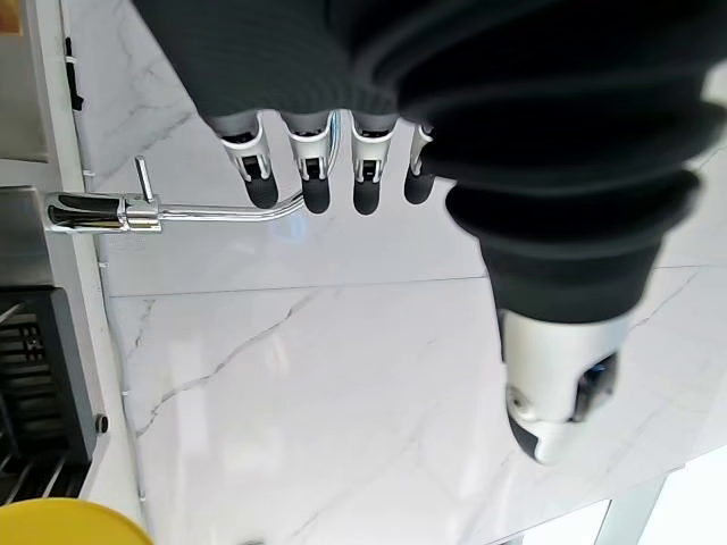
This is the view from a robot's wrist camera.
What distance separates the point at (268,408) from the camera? 0.638 metres
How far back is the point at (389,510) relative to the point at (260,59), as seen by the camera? 0.769 metres
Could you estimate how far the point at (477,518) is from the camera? 0.973 metres
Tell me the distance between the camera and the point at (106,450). 0.467 metres
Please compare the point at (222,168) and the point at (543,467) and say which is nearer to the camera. the point at (222,168)
